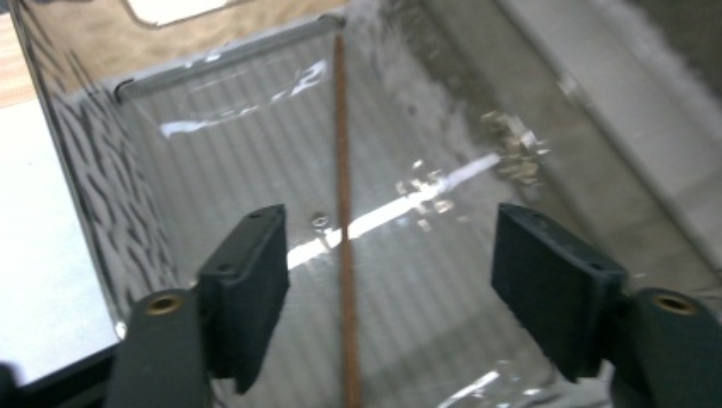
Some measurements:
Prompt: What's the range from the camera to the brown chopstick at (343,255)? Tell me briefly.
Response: The distance from the camera to the brown chopstick at (343,255) is 19.6 cm.

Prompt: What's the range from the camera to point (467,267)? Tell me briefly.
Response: In camera coordinates, point (467,267) has a depth of 20.0 cm.

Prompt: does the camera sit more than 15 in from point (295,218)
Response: no

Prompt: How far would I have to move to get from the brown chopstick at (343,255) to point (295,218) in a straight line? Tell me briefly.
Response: The brown chopstick at (343,255) and point (295,218) are 3.3 cm apart.

